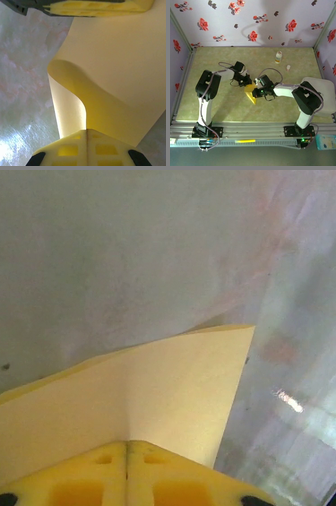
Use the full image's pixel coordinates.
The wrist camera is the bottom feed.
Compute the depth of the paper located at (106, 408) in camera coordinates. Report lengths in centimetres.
About 8.1 centimetres.

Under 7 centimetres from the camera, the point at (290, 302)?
No.

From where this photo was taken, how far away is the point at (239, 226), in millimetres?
About 94 millimetres.

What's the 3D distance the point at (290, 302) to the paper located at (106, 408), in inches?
About 3.5 inches.

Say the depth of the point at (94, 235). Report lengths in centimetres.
About 6.1 centimetres.

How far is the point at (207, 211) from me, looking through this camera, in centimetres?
About 8.2 centimetres.

